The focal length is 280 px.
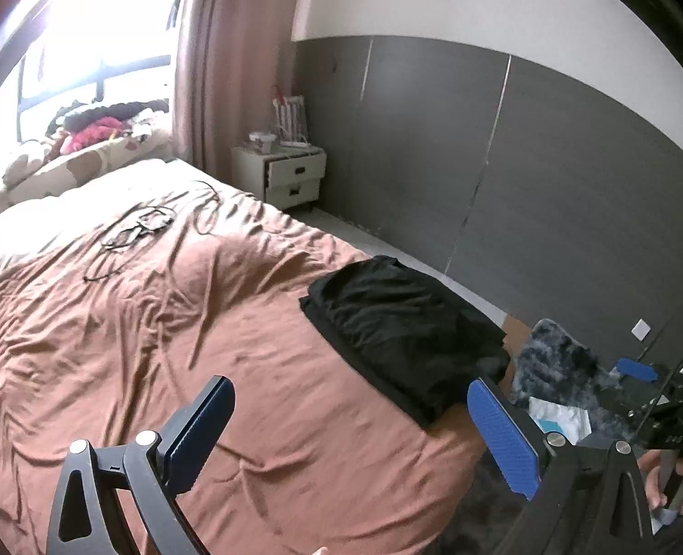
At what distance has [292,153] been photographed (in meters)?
1.389

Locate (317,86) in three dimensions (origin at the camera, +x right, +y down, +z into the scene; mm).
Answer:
(-146, -1118, 1366)

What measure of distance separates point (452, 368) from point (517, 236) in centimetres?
95.7

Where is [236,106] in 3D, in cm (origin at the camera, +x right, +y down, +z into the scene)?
(-57.9, -95.4, 127.1)

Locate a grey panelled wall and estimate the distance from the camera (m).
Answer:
(529, 160), 0.872 m

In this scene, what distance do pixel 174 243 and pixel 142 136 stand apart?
1.054 m

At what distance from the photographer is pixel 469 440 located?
317mm

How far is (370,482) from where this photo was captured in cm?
27.3

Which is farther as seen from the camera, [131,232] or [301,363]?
[131,232]

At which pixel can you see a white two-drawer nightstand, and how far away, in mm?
[286,175], 1403 mm

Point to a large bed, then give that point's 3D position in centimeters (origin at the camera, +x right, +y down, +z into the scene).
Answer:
(116, 320), at (-41.9, 7.2, 39.5)

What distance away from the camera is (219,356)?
397 mm

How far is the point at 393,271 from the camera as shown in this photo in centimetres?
49.6

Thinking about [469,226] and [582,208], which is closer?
[582,208]

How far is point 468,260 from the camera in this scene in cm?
125.2

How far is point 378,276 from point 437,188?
0.914m

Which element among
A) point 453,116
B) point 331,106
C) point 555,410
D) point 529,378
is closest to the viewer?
point 555,410

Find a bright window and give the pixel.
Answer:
(95, 46)

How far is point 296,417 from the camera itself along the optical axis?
338 mm

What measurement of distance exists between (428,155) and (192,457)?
4.387 feet

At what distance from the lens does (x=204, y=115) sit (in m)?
1.178
